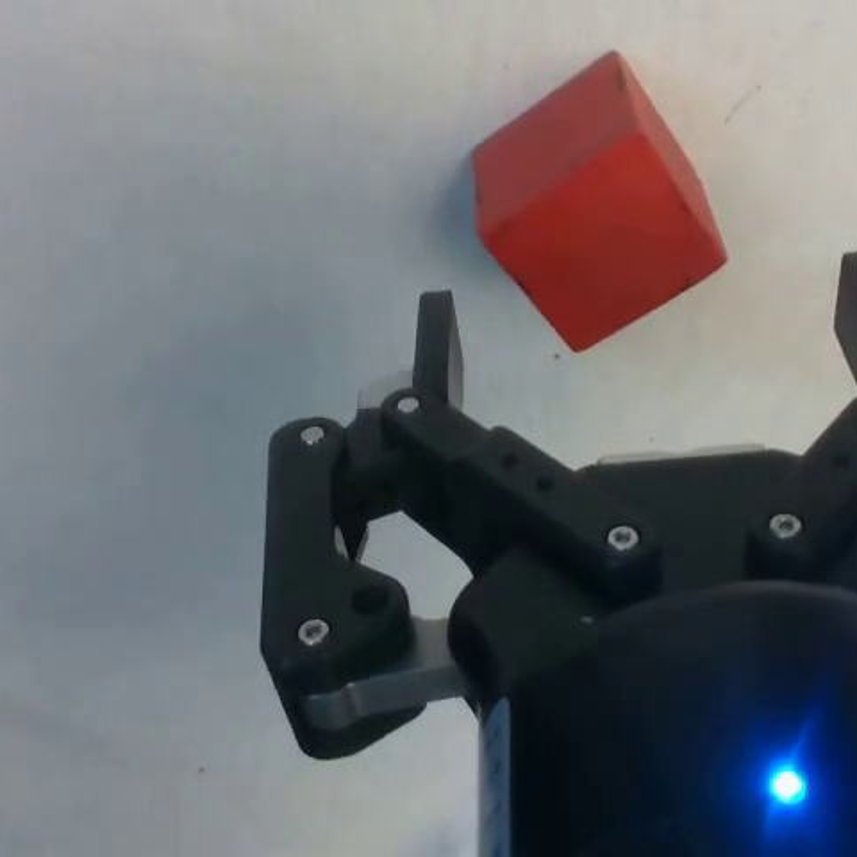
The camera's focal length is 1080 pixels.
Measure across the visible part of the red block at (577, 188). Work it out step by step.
Real span ≈ 6.6 cm
Endpoints: (529, 112), (653, 307)
Span in the image = sqrt((653 - 529)^2 + (307 - 112)^2) = 231 px
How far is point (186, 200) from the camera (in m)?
0.330
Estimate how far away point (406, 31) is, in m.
0.298
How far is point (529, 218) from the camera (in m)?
0.277
